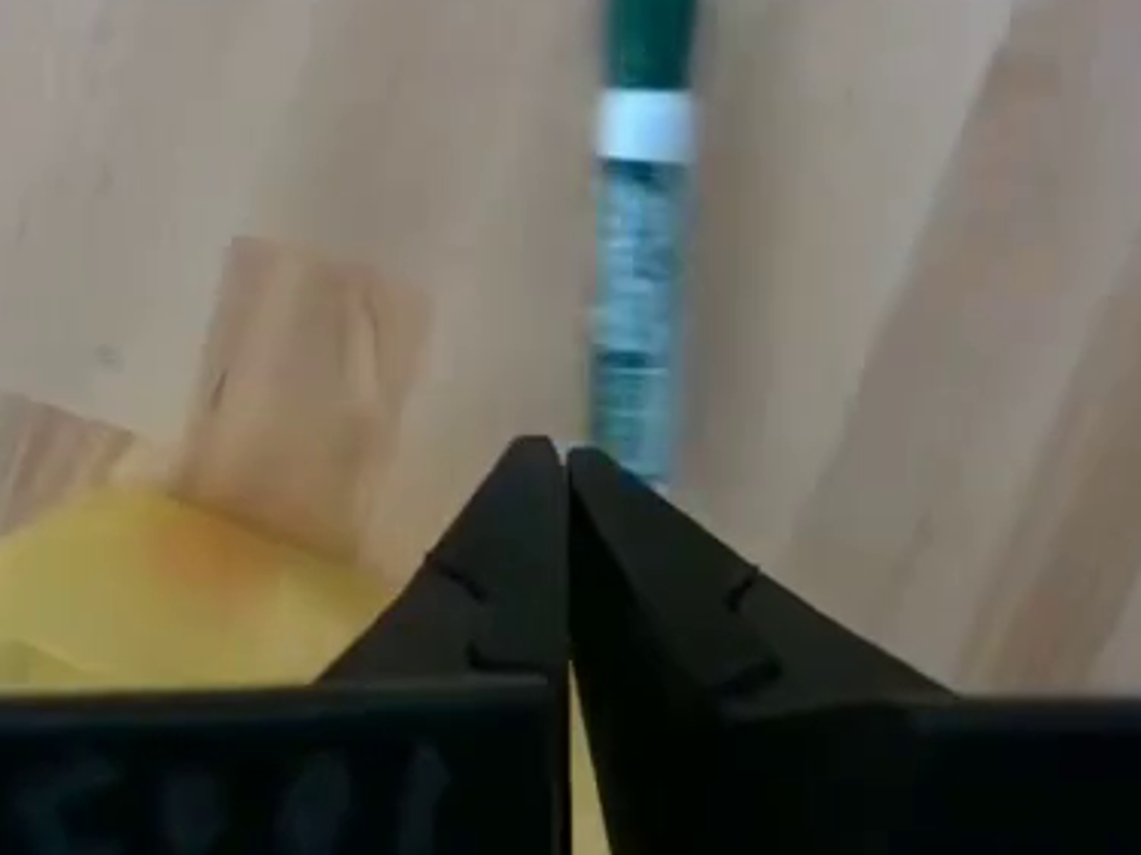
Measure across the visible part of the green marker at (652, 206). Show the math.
Physical size ≈ 1.8 cm
Opposite edges: (597, 204), (692, 208)
Size in the image = √((692 − 597)² + (208 − 204)²) = 95 px
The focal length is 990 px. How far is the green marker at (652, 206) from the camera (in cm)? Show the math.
Depth = focal length × physical size ÷ size in the image = 990 × 1.8 ÷ 95 = 18.8 cm
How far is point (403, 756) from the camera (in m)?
0.04
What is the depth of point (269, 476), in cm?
21.6
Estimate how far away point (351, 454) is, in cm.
21.4
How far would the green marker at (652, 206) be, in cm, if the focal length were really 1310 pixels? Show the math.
Depth = focal length × physical size ÷ size in the image = 1310 × 1.8 ÷ 95 = 24.8 cm
